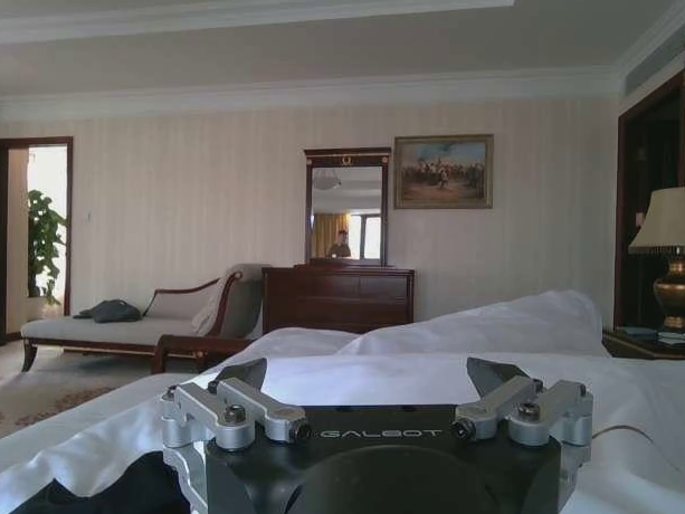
Operator: Is the shirt at [108, 501] nearer the camera than the spot at [107, 265] is? (yes/no)
Robot: Yes.
Operator: Which is closer to where the photo was taken from, the spot at [213, 302] or the spot at [18, 92]?
Robot: The spot at [213, 302].
Operator: How far is the spot at [417, 53] from where the picture was taken?
Robot: About 3.26 m.
Operator: Length of the straight line joining the shirt at [108, 501] and the spot at [231, 170]?
Robot: About 3.73 m.
Operator: distance from camera to the spot at [275, 89]?
Robot: About 3.88 m.
Operator: If I'm looking through this camera, how far away is the spot at [253, 306]?
Robot: About 3.51 m.
Operator: Given 7 m, is the spot at [231, 170] nearer the camera than that? (yes/no)
Robot: Yes.
